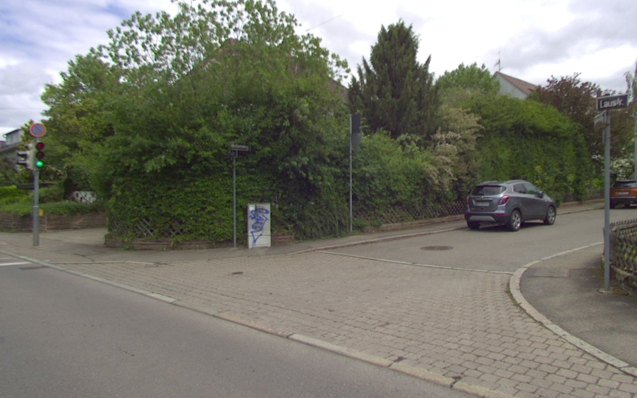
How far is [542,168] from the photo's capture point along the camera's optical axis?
22109 millimetres

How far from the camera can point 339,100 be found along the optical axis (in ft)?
40.4

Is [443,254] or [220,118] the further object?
[220,118]

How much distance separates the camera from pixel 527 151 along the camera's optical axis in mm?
21303

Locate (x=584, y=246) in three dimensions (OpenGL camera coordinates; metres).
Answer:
(6.65, -1.17, -10.97)

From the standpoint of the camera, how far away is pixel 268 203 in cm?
1308

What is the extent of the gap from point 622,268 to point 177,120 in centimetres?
1075

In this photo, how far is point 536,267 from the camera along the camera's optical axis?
809 centimetres

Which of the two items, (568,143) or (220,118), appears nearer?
(220,118)

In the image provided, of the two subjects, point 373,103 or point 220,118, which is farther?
point 373,103

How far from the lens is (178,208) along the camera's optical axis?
12.6 m

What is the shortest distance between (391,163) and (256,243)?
5.30 metres

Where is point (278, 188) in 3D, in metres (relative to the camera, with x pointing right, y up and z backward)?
(-1.09, 0.28, -12.99)

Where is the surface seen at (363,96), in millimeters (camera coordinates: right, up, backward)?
(1909, 4220, -19154)

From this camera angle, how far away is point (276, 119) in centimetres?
1249

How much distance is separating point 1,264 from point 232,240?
5690 millimetres

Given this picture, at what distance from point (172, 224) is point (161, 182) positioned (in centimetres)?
126

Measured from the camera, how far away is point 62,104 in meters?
24.0

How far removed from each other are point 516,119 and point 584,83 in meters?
9.42

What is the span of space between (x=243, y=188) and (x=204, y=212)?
46.1 inches

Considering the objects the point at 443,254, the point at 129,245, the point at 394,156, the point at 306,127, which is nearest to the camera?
the point at 443,254

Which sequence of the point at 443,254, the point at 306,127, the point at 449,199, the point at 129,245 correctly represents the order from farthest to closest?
1. the point at 449,199
2. the point at 129,245
3. the point at 306,127
4. the point at 443,254

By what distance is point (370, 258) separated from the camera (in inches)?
423
